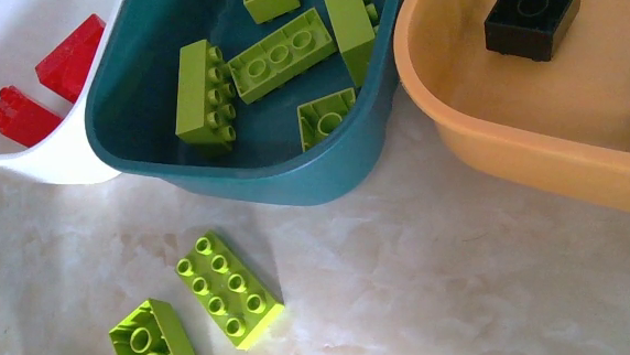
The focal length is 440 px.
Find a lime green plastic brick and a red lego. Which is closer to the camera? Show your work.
Lime green plastic brick: pixel (150, 341), depth ≈ 22.5 cm
Red lego: pixel (66, 56), depth ≈ 31.1 cm
Depths: 22.5 < 31.1
Answer: lime green plastic brick
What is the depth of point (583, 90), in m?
0.198
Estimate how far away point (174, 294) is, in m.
0.255
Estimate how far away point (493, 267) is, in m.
0.193
